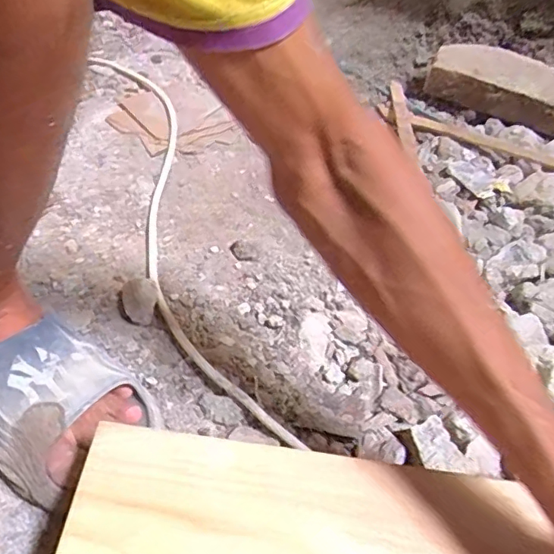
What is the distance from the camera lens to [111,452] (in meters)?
0.37

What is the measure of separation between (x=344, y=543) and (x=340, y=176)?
0.792 feet

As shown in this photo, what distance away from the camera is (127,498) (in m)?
0.35

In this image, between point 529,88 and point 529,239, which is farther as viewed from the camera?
point 529,88

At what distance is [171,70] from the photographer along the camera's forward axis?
925mm

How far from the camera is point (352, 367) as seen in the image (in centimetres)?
54.4

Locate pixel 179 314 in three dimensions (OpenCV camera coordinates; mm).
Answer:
(-105, 40, 577)

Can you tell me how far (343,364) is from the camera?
0.55 meters

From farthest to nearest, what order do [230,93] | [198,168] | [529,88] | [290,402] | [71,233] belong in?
[529,88]
[198,168]
[71,233]
[290,402]
[230,93]

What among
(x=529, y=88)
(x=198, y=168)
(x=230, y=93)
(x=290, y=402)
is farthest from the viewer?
(x=529, y=88)

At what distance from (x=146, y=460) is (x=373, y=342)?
279 millimetres

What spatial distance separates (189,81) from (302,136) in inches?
27.26

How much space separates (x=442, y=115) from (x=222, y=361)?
1.928ft

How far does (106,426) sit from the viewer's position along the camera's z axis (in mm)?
383

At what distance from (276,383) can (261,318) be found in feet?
0.28

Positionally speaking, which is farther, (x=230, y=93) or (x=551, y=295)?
(x=551, y=295)

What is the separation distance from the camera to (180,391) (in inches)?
20.11

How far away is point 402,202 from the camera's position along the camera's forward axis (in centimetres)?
30.5

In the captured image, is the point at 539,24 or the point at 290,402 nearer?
the point at 290,402

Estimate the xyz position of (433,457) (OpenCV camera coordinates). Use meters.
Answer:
(0.135, 0.156, 0.463)

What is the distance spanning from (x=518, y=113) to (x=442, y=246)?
0.67 m

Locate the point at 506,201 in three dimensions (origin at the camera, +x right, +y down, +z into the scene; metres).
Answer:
(0.324, -0.107, 0.761)

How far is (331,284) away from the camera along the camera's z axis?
2.023 ft
